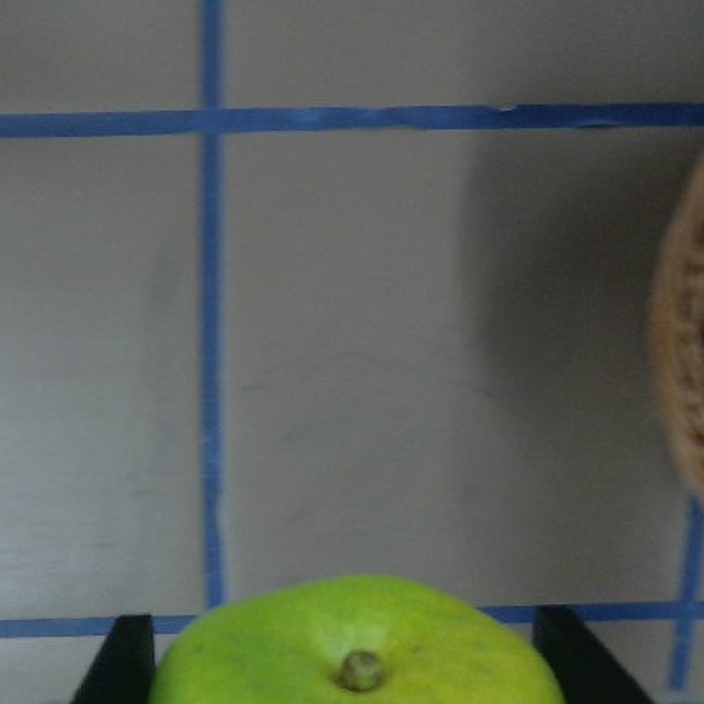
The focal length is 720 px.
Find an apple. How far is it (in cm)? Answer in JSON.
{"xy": [371, 661], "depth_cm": 15.2}
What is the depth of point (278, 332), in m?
0.340
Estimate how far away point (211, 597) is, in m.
0.369
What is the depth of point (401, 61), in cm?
31.6
